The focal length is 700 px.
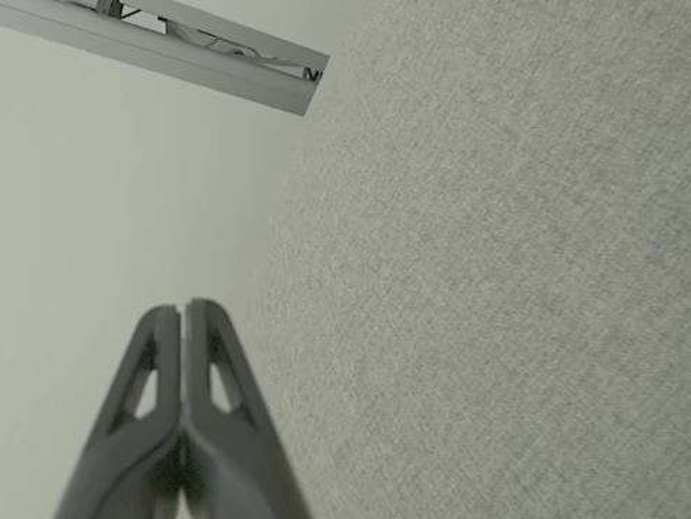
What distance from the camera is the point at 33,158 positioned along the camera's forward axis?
0.66 meters

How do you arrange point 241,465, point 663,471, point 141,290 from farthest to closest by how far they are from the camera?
1. point 141,290
2. point 663,471
3. point 241,465

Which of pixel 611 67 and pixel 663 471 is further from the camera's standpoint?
pixel 611 67

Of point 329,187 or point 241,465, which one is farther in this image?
point 329,187

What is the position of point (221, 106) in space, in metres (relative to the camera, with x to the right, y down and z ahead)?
(-0.121, -0.153, 0.691)

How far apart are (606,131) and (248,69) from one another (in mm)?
525

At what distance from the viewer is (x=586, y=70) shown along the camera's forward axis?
0.21 m

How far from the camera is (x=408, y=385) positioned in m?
0.26

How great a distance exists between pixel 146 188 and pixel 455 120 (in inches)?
20.17

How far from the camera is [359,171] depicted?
0.33 m

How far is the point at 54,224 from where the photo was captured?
708 mm

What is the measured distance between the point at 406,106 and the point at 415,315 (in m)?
0.09

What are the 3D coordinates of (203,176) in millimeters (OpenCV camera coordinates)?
(-147, -87, 726)

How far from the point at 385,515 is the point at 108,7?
0.53 m

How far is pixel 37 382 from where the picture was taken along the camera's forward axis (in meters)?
0.81

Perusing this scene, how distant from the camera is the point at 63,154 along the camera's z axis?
0.67 meters

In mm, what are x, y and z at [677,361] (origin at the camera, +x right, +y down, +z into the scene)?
(70, 21, 174)

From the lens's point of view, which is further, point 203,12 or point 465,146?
point 203,12

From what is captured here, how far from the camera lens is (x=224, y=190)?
2.436 ft

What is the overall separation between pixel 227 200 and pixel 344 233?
17.46 inches

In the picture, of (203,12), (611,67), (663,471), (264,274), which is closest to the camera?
(663,471)

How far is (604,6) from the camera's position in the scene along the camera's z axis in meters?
0.21

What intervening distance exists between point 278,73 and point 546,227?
1.720 feet
